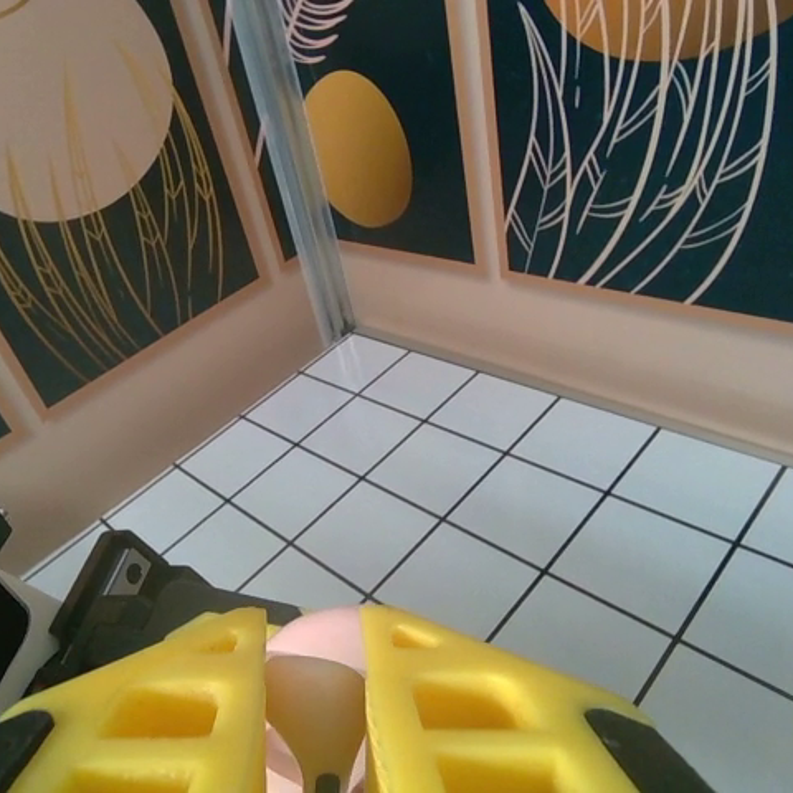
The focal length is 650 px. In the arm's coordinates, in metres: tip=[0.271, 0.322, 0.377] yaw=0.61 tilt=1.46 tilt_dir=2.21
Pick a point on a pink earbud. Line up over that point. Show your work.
Pink earbud: pixel (319, 711)
Spot straight below the gripper: (324, 664)
Offset right in the image ≈ -0.002 m
Offset up in the image ≈ -0.006 m
Image right, in the arm's axes = (cos(yaw), sin(yaw)) = (cos(0.61), sin(0.61)) = (0.820, 0.573)
Image up, in the arm's axes = (-sin(yaw), cos(yaw)) = (-0.573, 0.820)
Move = offset right × image right + offset up × image up = -0.002 × (0.820, 0.573) + (-0.006) × (-0.573, 0.820) = (0.002, -0.006) m
New position = tip + move = (0.271, 0.322) + (0.002, -0.006) = (0.273, 0.316) m
Distance to move = √(0.002² + (-0.006)²) = 0.006 m
Lined up to begin with (within 0.02 m)? 0.006 < 0.02, so yes
